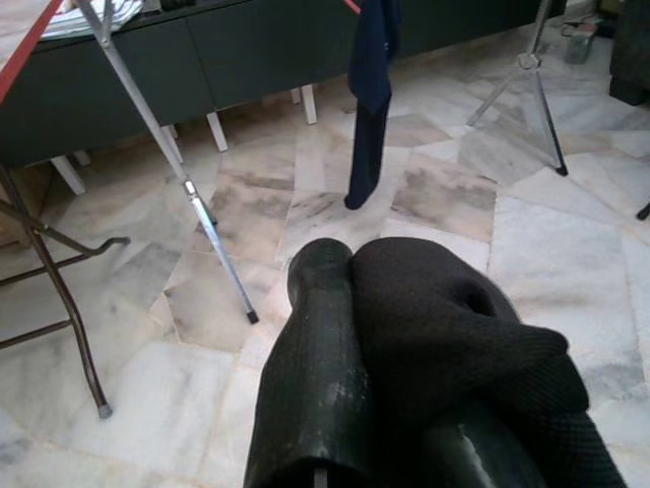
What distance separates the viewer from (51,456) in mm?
864

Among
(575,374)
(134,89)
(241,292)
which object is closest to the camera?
(575,374)

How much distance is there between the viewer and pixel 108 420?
90.5 cm

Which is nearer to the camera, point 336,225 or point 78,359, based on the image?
point 78,359

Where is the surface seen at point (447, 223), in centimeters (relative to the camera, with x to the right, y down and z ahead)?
(35.0, -6.2, 119.3)

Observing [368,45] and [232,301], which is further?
[232,301]

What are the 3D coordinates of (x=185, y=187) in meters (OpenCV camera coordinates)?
(-0.330, -0.133, 0.966)

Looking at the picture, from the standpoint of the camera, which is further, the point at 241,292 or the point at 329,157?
the point at 329,157

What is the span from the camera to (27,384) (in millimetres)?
996

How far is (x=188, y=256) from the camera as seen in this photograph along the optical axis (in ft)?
4.093

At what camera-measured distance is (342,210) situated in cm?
130.0

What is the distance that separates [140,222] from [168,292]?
15.09 inches

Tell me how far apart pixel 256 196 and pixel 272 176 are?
0.392 ft

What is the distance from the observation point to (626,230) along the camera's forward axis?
3.556ft

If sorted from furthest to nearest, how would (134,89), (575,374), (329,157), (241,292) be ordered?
(329,157) → (241,292) → (134,89) → (575,374)

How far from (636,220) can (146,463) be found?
4.367 ft

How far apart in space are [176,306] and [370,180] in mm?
628

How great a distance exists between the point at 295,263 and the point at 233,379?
908mm

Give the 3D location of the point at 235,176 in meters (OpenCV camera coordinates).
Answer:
(-0.337, -0.252, 1.527)

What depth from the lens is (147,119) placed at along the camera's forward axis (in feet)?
2.665

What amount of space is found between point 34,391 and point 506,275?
3.870 ft

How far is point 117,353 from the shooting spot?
40.45 inches

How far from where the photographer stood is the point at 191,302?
43.81 inches
